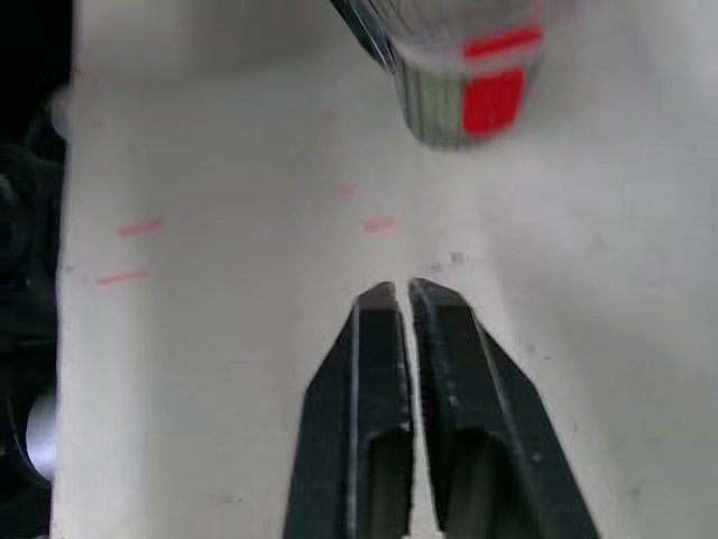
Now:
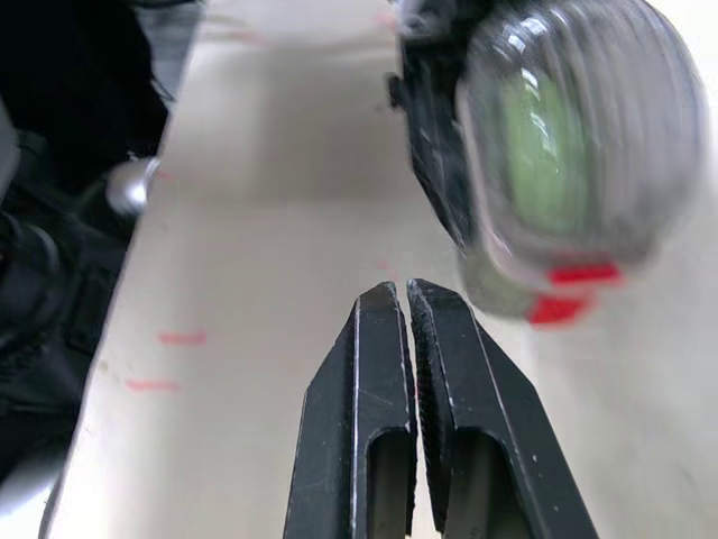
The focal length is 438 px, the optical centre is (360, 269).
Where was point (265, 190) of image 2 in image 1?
[192, 64]
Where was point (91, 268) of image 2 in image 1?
[53, 198]
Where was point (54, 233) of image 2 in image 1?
[7, 168]
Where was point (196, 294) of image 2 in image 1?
[144, 185]
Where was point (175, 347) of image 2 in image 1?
[134, 239]
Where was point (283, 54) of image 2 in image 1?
out of view
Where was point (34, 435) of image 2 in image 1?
[46, 364]
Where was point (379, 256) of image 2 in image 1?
[320, 107]
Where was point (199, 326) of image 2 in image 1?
[152, 214]
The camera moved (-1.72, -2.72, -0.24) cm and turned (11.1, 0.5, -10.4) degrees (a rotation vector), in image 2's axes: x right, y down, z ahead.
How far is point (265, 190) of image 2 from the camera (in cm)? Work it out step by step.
Match in image 1: (192, 64)
Lens distortion: small
Corrected for the turn = (192, 64) rotated by (-11.1, -0.5, 10.4) degrees = (230, 134)
Shift in y = 134 − 190 = -56 px
Pixels from centre = 134 − 269 = -135 px
Depth = (focal length × move down − pixels from centre × move ahead) / shift = (438 × (-2.72) − (-135) × (-0.24)) / (-56) = (-1191.36 − 32.4) / (-56) = -1223.76 / (-56) = 21.9 cm
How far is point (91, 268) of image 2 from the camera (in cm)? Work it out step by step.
Match in image 1: (53, 198)
Lens distortion: small
Corrected for the turn = (53, 198) rotated by (-11.1, -0.5, 10.4) degrees = (65, 229)
Shift in y = 229 − 268 = -39 px
Pixels from centre = 229 − 269 = -40 px
Depth = (focal length × move down − pixels from centre × move ahead) / shift = (438 × (-2.72) − (-40) × (-0.24)) / (-39) = (-1191.36 − 9.6) / (-39) = -1200.96 / (-39) = 30.8 cm
